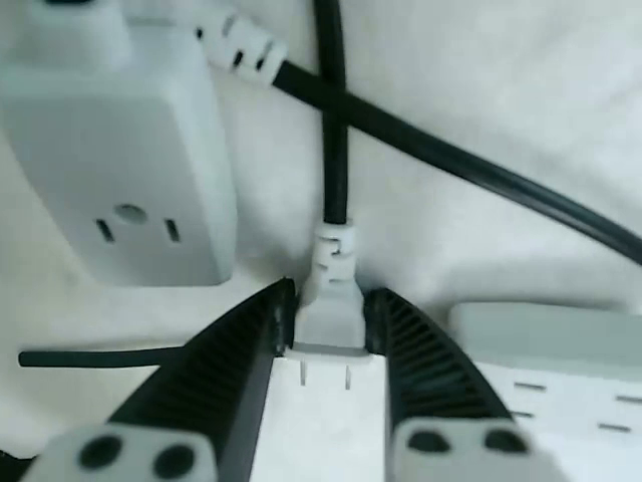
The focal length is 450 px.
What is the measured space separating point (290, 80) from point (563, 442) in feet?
0.492

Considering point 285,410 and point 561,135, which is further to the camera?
point 285,410

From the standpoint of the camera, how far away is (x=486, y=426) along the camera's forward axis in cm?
7.9

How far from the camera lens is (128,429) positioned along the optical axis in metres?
0.076

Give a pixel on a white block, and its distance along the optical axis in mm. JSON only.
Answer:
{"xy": [322, 422], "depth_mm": 165}

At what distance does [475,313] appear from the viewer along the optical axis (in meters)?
0.122

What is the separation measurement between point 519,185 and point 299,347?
69 mm

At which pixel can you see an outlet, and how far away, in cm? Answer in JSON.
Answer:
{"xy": [562, 367], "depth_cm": 11.2}

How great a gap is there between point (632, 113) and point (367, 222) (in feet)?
0.189

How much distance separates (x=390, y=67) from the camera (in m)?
0.090

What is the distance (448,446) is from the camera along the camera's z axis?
2.96 inches

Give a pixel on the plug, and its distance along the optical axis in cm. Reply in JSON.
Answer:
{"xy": [330, 311], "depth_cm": 12.0}

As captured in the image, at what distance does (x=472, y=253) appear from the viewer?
113 mm

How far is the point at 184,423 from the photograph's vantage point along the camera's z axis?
0.083 metres

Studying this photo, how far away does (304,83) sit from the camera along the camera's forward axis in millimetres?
93

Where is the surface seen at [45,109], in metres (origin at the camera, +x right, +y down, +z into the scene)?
(-0.045, -0.021, 0.076)

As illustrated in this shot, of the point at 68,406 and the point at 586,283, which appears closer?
the point at 586,283

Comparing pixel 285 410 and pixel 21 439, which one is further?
pixel 21 439

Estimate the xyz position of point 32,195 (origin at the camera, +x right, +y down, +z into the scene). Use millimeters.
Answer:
(-74, -10, 120)
